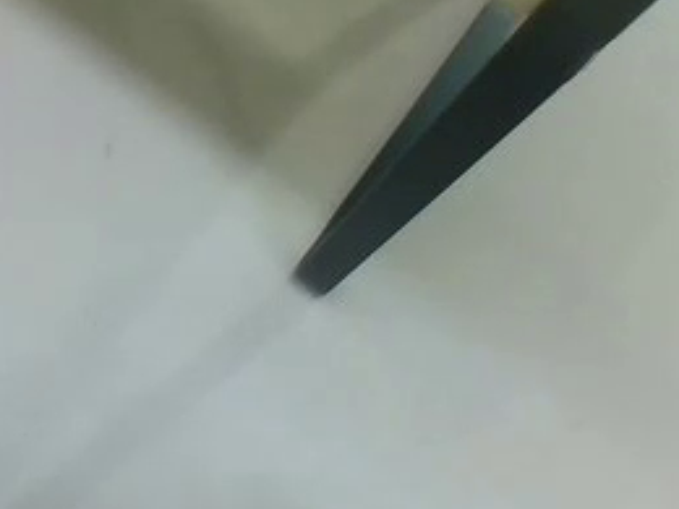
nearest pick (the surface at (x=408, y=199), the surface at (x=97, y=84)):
surface at (x=408, y=199)
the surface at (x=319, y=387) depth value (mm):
268
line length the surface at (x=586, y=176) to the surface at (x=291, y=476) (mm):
141
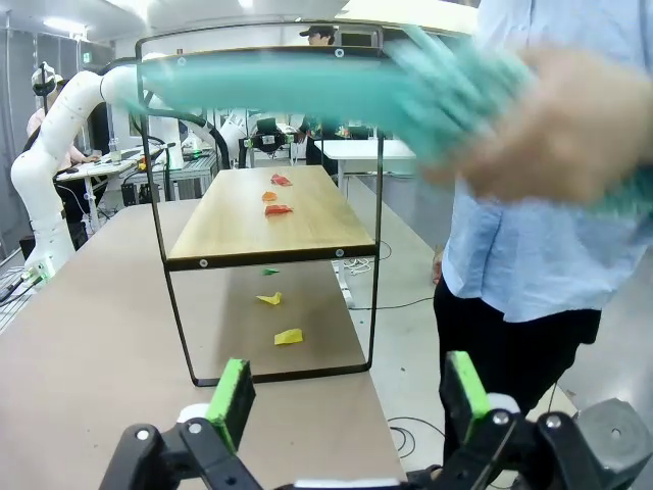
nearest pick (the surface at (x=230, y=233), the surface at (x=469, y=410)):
surface at (x=469, y=410)
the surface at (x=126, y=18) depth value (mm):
3298
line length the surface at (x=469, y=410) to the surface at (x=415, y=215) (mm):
3324
